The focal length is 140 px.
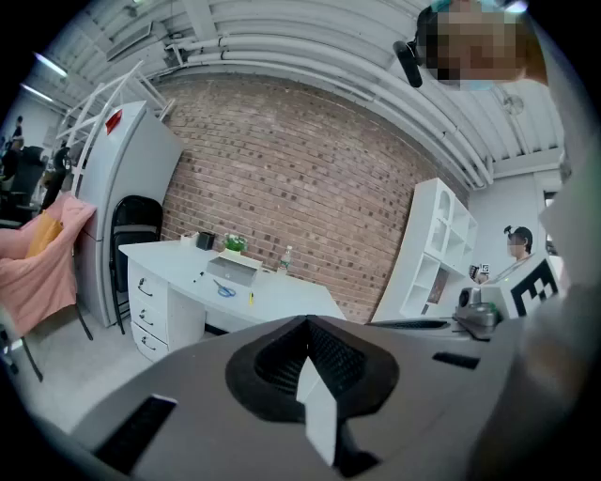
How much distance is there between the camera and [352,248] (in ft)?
3.765

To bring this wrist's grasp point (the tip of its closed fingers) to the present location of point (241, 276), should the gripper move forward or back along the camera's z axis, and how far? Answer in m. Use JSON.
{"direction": "forward", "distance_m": 0.535}

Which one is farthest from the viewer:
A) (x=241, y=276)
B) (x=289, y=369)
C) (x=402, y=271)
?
(x=402, y=271)

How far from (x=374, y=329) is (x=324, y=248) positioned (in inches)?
41.18

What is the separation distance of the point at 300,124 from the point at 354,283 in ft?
4.810

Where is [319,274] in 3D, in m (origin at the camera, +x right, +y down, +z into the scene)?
(0.135, 0.254, 1.131)

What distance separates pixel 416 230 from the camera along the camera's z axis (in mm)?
1011

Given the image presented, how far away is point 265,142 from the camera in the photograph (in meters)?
0.995

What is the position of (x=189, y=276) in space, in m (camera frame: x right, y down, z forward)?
(-0.490, 0.142, 0.506)

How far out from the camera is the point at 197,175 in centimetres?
95.0

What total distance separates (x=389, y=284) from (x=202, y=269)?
1.397 meters

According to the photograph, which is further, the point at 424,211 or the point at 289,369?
the point at 424,211

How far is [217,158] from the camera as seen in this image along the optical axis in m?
0.959

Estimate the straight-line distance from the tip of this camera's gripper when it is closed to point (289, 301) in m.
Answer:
0.611

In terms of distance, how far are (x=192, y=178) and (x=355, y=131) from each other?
1.501m

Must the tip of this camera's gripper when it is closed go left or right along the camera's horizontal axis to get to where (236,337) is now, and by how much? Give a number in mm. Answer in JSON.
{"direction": "left", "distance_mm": 48}

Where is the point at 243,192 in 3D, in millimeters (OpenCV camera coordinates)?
(-458, -399, 1012)

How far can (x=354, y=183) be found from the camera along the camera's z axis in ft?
3.634

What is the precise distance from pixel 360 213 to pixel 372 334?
1.188 m

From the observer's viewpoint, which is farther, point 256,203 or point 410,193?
point 410,193

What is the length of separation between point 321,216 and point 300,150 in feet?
1.878

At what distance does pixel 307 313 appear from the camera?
601 millimetres

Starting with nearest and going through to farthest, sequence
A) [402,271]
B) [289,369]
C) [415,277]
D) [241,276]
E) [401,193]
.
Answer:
[289,369], [241,276], [415,277], [402,271], [401,193]

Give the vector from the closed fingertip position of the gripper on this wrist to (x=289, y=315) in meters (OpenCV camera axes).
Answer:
(-0.063, 0.240, 0.433)

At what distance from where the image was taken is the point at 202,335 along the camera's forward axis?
89.9 cm

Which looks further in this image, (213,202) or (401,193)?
(401,193)

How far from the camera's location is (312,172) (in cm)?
106.0
